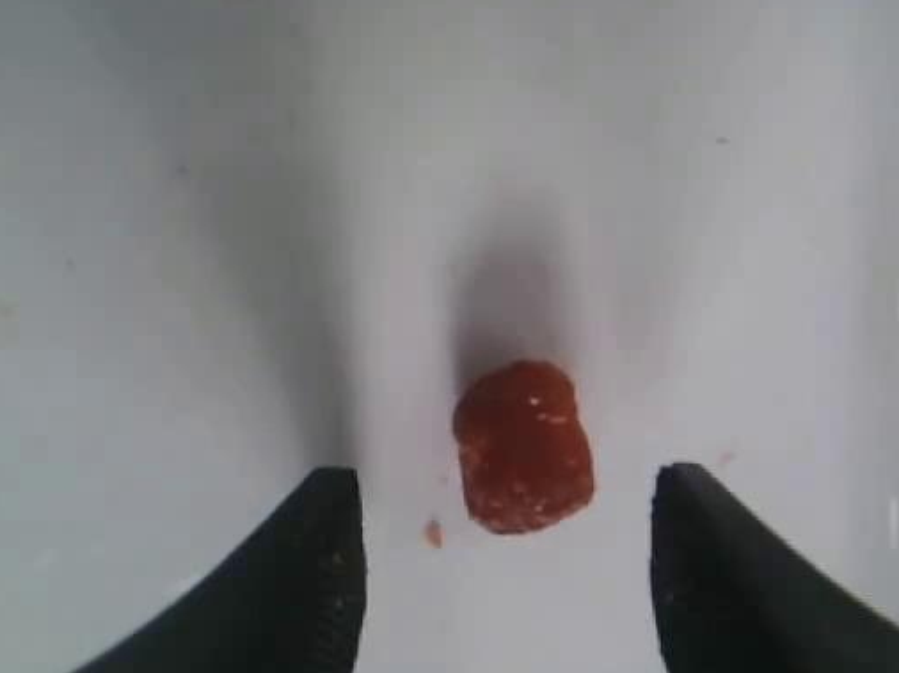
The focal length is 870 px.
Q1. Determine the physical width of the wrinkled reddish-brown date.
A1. Approx. 2 cm.

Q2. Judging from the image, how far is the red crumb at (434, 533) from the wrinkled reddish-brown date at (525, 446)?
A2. Approx. 3 cm.

